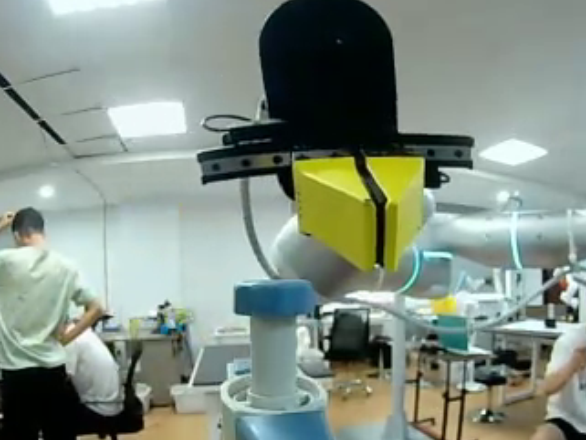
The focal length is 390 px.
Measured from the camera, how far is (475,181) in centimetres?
493.3

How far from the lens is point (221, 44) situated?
7.162 feet

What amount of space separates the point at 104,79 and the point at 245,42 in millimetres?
957

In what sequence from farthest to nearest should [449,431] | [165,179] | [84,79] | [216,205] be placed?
[216,205] > [165,179] > [449,431] > [84,79]

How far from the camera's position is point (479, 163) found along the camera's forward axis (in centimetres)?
447.9

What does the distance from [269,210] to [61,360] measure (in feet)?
13.741

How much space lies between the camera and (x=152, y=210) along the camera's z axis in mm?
5114

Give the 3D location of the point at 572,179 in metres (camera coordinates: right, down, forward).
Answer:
(4.095, -0.898, 4.687)

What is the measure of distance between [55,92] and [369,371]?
186.77 inches

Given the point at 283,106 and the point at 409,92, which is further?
the point at 409,92

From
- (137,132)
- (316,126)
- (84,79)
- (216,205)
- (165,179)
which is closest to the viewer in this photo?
(316,126)

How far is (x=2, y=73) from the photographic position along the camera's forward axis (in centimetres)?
181.6

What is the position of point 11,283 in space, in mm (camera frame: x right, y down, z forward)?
(-1354, 222, 1506)

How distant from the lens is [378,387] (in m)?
4.082

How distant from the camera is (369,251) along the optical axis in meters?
0.101

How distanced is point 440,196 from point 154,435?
5.219 m

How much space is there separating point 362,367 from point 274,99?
17.147 ft

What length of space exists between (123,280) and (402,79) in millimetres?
4173

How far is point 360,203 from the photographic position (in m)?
0.097

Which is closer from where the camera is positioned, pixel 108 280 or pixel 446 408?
pixel 446 408

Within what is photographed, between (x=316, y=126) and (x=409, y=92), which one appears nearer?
(x=316, y=126)

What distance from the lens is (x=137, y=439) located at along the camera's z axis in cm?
255.4

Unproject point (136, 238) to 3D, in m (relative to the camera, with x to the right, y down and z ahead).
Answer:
(-2.119, 0.177, 4.987)
